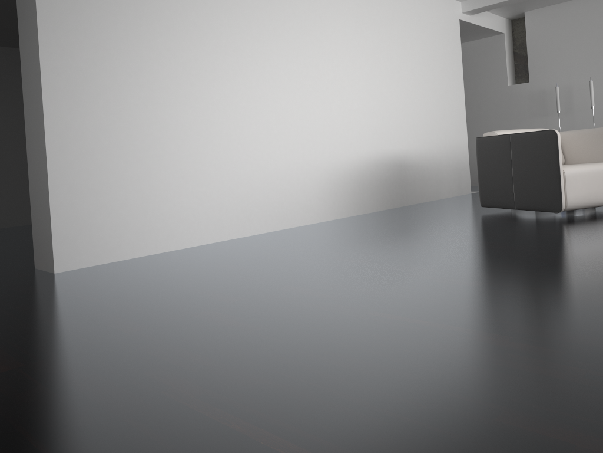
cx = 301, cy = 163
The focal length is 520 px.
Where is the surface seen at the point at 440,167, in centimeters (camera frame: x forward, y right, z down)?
(620, 166, 4)

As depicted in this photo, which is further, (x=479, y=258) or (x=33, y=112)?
(x=33, y=112)

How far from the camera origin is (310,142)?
15.1 feet

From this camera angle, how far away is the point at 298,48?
15.0ft

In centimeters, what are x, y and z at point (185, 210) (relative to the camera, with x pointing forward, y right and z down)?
(366, -82, 32)

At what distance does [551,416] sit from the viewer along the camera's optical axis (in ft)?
3.38

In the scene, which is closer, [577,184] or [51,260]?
[51,260]

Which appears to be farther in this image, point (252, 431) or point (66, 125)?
point (66, 125)

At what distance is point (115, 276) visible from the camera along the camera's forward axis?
2800 mm

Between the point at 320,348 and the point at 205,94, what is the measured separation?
2667 millimetres

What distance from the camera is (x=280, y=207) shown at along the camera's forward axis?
14.2ft

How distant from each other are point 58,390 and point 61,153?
2029mm

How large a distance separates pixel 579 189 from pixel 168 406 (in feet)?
11.6

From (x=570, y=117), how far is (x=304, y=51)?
4.49m

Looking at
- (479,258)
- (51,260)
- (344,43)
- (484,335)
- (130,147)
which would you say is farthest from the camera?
(344,43)

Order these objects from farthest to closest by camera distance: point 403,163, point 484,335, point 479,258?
1. point 403,163
2. point 479,258
3. point 484,335

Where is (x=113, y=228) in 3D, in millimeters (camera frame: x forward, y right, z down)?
(3282, -1187, 407)

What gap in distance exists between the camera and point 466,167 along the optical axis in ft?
21.9

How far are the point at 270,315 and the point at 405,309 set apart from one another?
0.48 metres

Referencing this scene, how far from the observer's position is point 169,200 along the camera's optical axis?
3.57 m

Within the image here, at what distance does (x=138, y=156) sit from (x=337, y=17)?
8.15 ft

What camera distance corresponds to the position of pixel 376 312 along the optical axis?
1.81 meters

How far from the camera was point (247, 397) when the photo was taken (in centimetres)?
121
